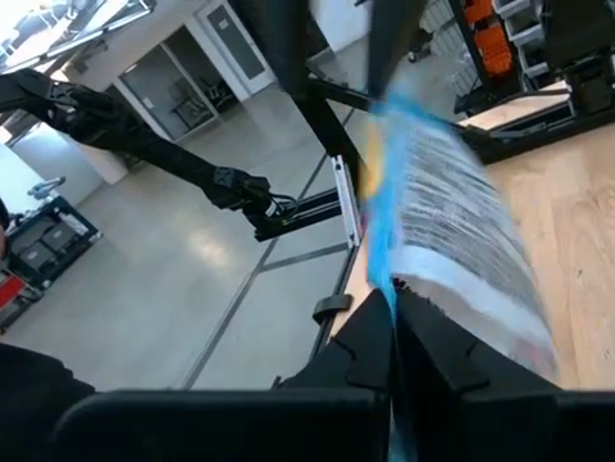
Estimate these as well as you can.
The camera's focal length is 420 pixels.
- Compute the depth of the food bag at x=463, y=244 in camera coordinates. Answer in centimeters. Answer in JSON.
- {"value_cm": 11}
- Note to self: check how much farther the point at x=76, y=357 is from the camera than the point at x=324, y=204. Answer in centimeters. Answer in JSON.
- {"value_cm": 256}
- Is the point at x=309, y=257 less than 500 centimeters away from where the picture was taken? Answer in JSON.
- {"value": true}
- Who is nearer to the camera, the point at x=219, y=333 or the point at x=482, y=345? Answer in JSON.
- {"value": "point at x=482, y=345"}
- The point at x=327, y=250 is how far from the camera? Answer in centimeters. Answer in JSON.
- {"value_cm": 243}
